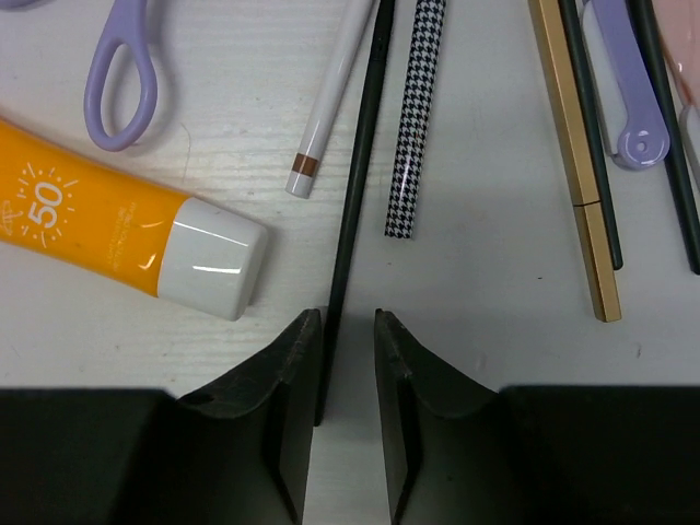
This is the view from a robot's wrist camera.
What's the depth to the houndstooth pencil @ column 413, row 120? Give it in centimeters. 13.6
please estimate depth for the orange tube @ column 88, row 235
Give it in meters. 0.136
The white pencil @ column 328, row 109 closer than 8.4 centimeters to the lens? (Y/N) N.
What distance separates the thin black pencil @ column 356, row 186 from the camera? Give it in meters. 0.142
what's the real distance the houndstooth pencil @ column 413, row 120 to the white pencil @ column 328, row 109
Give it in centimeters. 2.8
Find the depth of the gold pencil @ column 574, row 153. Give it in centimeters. 13.4
